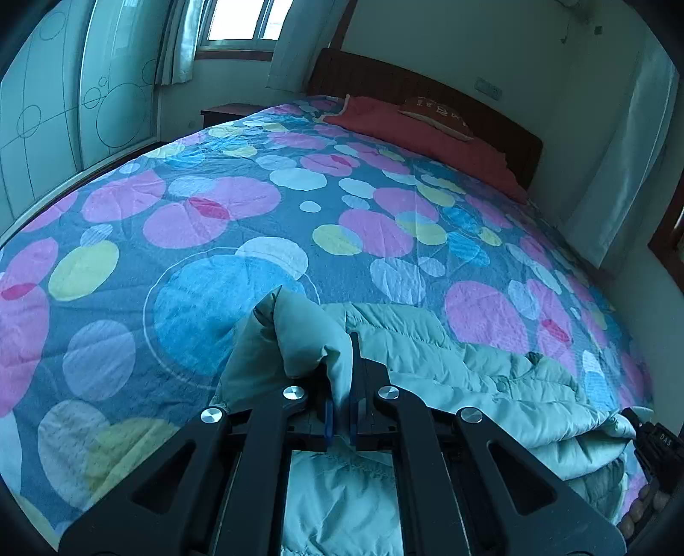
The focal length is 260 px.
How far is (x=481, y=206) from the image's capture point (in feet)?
2.223

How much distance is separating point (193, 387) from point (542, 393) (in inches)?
14.21

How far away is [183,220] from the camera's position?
0.294 m

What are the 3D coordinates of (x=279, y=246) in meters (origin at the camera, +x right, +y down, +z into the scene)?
(-0.076, -0.036, 0.312)

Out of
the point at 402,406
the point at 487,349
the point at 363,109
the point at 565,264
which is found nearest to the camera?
the point at 402,406

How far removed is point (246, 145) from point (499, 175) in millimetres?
1083

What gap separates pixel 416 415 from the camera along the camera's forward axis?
6.7cm

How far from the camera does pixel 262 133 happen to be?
0.638m

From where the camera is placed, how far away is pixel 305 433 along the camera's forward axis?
0.216 feet

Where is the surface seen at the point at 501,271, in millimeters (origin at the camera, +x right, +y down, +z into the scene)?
(291, -9, 421)

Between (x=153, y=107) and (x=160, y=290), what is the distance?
2.242m

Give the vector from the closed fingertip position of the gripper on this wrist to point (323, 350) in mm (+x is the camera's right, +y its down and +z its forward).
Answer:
(-6, -8, -38)

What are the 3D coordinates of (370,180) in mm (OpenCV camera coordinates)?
(62, -213, 560)

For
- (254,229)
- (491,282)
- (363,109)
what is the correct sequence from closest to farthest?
(254,229) < (491,282) < (363,109)

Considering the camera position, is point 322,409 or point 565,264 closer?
point 322,409

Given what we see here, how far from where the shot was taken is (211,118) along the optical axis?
118.9 cm

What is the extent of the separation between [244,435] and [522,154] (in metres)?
1.818

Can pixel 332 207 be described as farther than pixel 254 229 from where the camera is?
Yes

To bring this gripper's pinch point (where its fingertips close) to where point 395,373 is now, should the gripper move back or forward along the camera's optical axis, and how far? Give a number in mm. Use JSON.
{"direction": "forward", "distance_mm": 58}

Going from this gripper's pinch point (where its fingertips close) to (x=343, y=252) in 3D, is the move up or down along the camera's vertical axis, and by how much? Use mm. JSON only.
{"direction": "up", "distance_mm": 66}

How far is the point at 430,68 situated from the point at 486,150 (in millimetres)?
626

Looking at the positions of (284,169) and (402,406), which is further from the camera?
(284,169)

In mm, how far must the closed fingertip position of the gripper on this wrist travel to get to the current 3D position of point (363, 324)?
97

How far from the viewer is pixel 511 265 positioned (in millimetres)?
456

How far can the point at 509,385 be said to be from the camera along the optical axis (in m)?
0.221

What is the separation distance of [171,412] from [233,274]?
15.2cm

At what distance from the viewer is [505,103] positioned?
3.714ft
